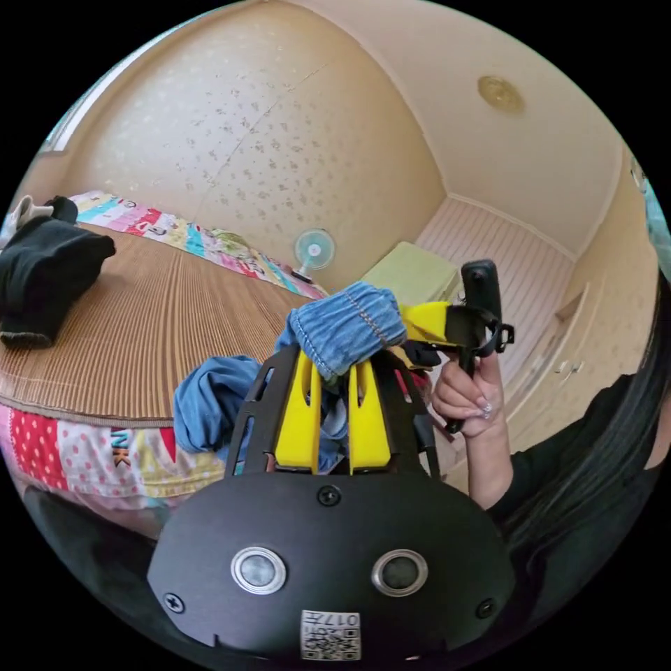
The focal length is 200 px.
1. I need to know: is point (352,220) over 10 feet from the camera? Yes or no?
No
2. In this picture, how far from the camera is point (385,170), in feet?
Approx. 5.4 feet
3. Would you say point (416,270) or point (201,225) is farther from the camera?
Point (416,270)
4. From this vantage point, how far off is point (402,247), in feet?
Approx. 7.8 feet
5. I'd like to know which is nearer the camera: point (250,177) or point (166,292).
Point (166,292)
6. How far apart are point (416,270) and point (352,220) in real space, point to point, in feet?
Approx. 3.2 feet
